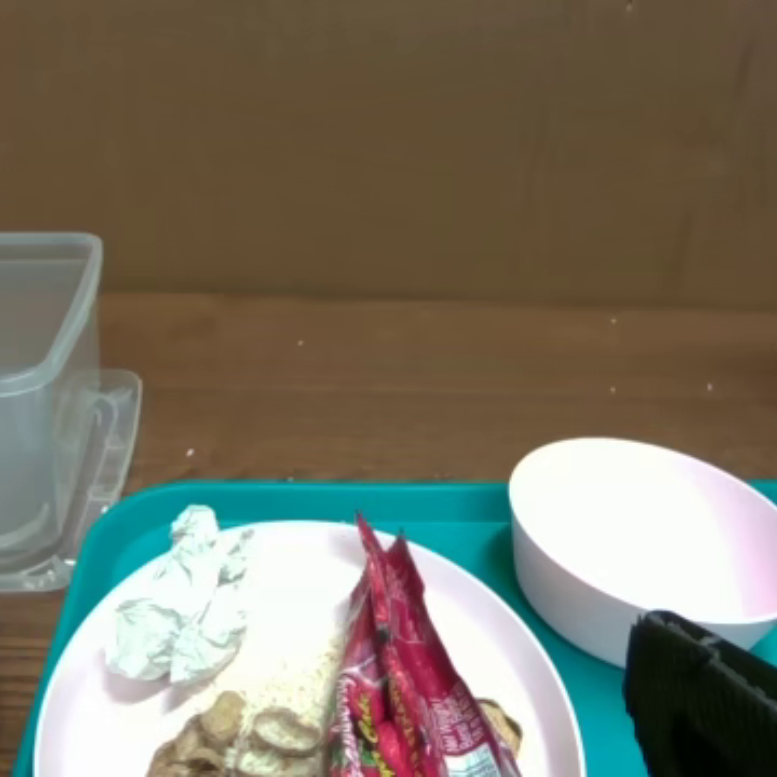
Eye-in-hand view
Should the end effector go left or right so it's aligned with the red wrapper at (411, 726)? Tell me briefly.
Easy: right.
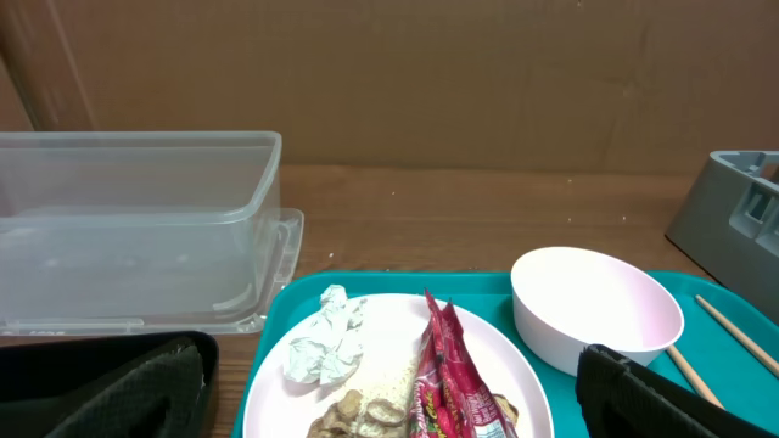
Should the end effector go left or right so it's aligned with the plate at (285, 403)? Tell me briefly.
Easy: left.
